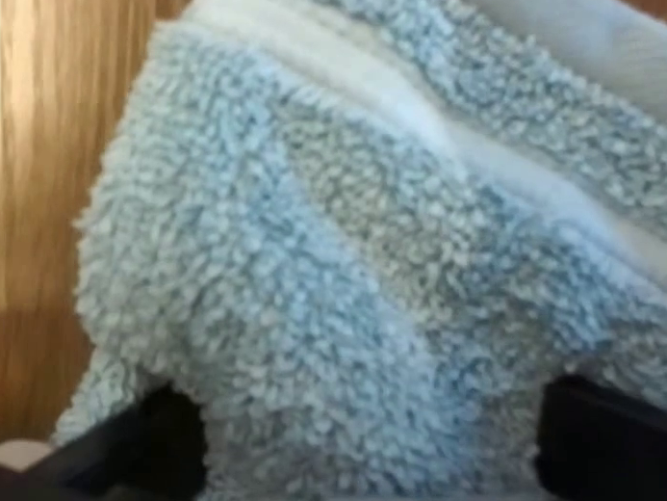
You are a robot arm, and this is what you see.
Question: Check whether the distance from the camera to point x=208, y=97 is below 60 millimeters. (Y/N)
Answer: N

Question: Compute the depth of point x=435, y=362 in camera coordinates. Answer in mm. Reply in plain English.
Answer: It's 134 millimeters away.

Question: What distance is point x=606, y=241 from the camera at in mm? Reply in plain English.
Answer: About 135 millimeters.

Question: How far off is point x=313, y=235 from whoever took this picture in mm? Reply in plain English.
Answer: Roughly 128 millimeters.

